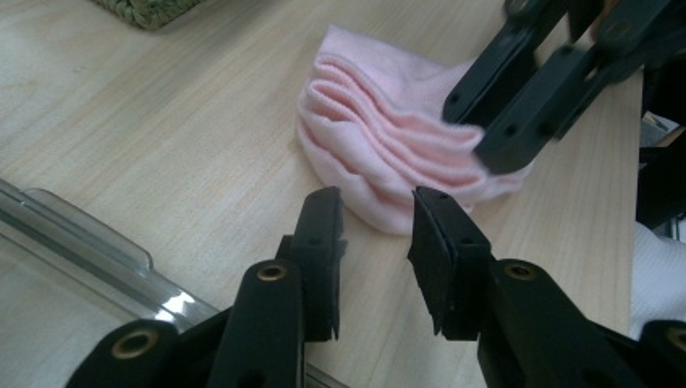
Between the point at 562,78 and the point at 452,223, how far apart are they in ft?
0.20

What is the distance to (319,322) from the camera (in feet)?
0.23

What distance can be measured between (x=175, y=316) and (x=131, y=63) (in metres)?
0.10

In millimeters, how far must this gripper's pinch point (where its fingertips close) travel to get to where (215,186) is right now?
56

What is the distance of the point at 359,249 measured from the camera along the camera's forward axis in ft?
0.41

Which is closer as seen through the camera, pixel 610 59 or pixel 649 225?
pixel 610 59

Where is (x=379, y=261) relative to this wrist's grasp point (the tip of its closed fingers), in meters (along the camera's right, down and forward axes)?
(0.003, 0.016, 0.012)

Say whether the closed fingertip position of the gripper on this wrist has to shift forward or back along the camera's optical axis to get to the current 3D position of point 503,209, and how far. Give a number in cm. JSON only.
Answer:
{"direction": "forward", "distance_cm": 3.7}

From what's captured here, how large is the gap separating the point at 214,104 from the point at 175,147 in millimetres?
24

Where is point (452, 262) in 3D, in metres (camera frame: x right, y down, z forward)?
(0.021, 0.013, 0.067)

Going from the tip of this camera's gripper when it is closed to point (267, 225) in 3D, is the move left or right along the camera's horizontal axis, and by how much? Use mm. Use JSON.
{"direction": "left", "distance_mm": 36}

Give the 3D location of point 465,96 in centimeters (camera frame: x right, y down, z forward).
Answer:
(4.0, -3.2, 11.4)

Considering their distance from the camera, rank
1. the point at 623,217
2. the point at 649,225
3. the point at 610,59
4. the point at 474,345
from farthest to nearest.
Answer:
the point at 649,225 → the point at 623,217 → the point at 474,345 → the point at 610,59

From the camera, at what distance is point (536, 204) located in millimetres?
157

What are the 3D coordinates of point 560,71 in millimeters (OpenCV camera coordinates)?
(62, -35, 99)

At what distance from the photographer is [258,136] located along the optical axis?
136mm

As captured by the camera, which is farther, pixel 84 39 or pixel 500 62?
pixel 84 39

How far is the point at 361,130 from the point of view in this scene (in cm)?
10.1

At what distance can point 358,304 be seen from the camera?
0.12 meters

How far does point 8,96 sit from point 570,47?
18.0cm

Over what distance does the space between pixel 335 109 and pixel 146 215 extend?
0.228 feet

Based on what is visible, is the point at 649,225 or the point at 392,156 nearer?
the point at 392,156

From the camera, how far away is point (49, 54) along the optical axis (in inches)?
5.10

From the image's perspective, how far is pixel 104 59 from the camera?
0.441 ft

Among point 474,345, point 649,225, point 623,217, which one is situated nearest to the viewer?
point 474,345

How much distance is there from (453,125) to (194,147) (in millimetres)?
90

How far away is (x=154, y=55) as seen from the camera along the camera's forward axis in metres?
0.14
